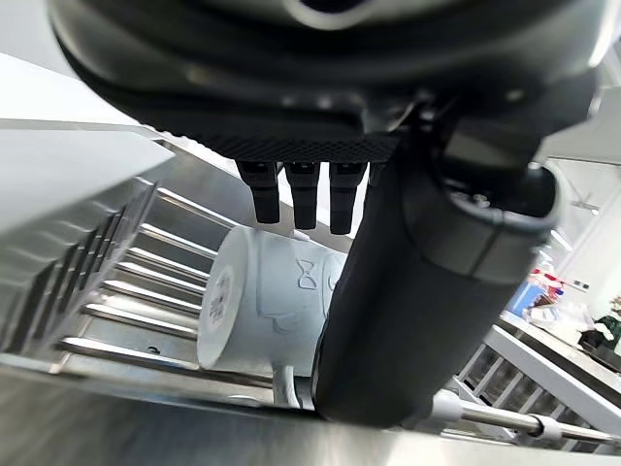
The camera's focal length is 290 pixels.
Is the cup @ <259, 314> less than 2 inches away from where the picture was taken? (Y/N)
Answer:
N
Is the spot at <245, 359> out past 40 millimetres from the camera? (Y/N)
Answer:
Y
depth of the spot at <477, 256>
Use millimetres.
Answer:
50 millimetres
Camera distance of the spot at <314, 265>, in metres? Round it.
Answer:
0.11 metres
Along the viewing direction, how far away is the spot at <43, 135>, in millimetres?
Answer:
111 millimetres
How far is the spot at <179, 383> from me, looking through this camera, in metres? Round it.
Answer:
0.14 metres
